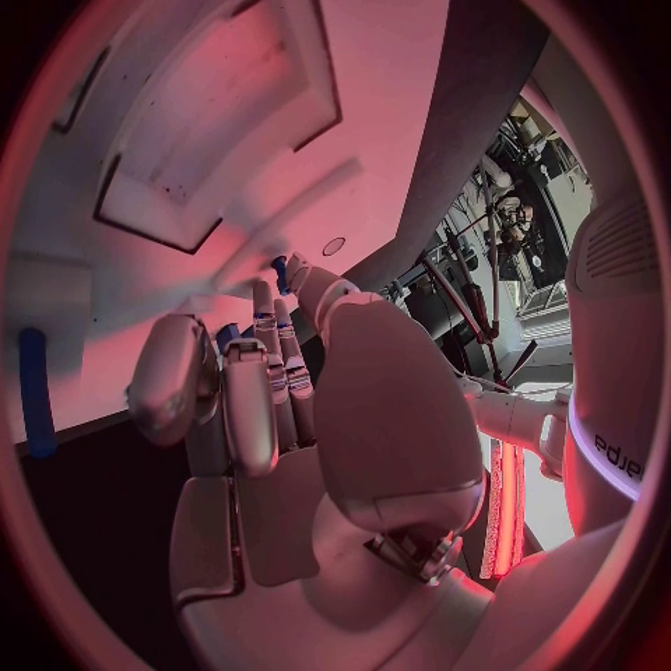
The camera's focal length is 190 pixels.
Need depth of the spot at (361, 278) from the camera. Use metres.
~0.349 metres

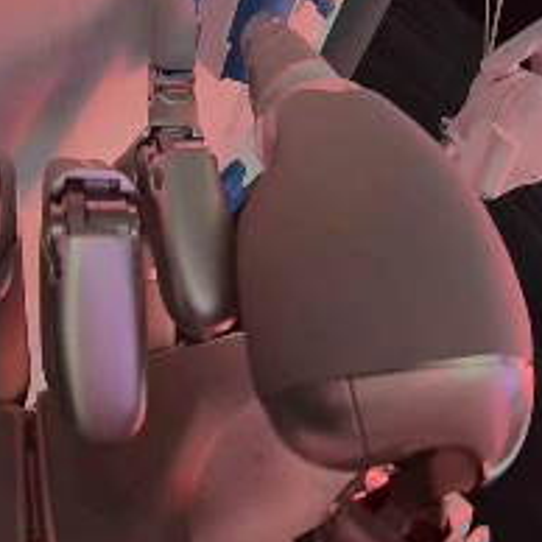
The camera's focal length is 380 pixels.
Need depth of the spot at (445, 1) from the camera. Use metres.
~1.952 metres

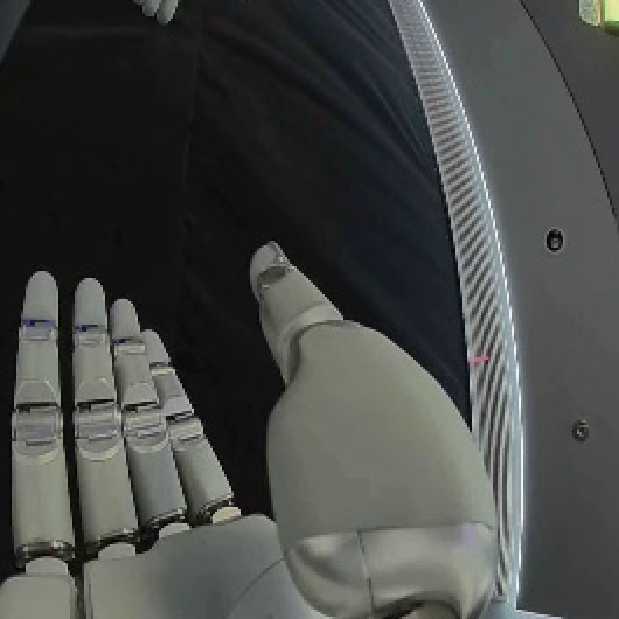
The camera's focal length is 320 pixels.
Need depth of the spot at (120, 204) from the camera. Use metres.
~0.520 metres

